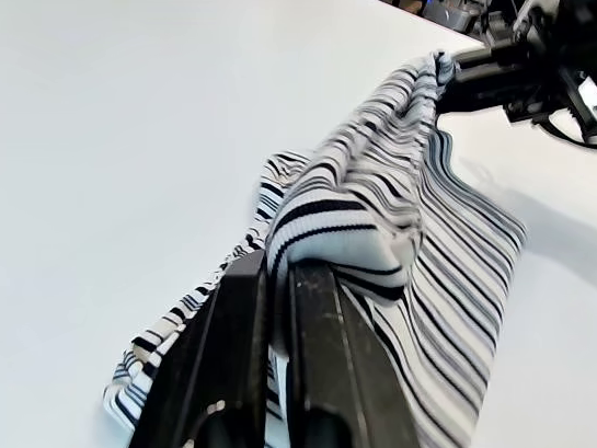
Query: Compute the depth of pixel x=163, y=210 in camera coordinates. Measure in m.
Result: 0.210 meters
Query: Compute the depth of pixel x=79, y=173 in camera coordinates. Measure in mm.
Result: 215 millimeters
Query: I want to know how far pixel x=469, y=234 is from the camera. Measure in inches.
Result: 9.2 inches
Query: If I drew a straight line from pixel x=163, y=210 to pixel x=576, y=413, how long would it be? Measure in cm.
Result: 26.6 centimeters
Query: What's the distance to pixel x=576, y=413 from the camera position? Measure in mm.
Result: 178 millimeters
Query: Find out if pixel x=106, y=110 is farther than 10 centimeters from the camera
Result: yes
